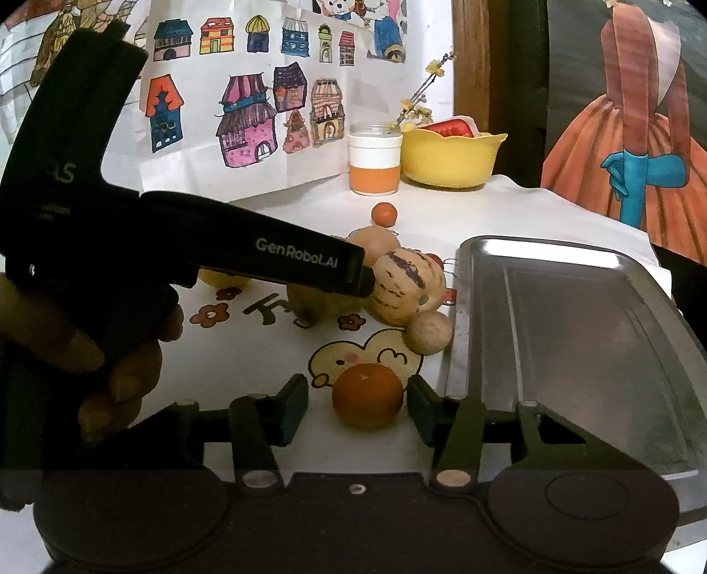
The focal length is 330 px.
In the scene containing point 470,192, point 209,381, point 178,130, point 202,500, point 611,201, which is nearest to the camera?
point 202,500

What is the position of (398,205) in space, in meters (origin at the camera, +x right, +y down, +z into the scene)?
(0.057, -0.139, 0.449)

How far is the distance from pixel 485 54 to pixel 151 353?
0.724 meters

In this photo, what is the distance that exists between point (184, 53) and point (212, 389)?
32.6 cm

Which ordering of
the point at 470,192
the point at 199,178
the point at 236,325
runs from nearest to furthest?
the point at 236,325 → the point at 199,178 → the point at 470,192

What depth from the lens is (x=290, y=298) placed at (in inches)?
8.53

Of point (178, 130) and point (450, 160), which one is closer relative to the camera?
point (178, 130)

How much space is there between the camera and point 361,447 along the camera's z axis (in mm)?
145

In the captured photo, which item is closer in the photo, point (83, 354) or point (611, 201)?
point (83, 354)

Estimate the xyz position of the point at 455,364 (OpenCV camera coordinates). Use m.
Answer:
(0.054, 0.033, 0.175)

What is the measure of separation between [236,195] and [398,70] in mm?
419

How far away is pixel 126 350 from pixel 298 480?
0.090 meters

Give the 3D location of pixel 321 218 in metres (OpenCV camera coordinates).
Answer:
(-0.045, -0.109, 0.404)

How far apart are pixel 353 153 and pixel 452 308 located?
13.07 inches

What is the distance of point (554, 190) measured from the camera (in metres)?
0.726

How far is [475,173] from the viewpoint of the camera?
48.7cm

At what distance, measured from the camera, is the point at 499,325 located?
21.6cm

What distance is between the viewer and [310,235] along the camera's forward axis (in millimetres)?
110

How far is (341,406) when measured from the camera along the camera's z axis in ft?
0.484

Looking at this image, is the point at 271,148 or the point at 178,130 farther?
the point at 271,148

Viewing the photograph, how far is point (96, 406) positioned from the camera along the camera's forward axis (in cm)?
8.8

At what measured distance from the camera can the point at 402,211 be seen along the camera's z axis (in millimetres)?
425

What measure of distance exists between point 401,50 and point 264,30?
0.335 meters
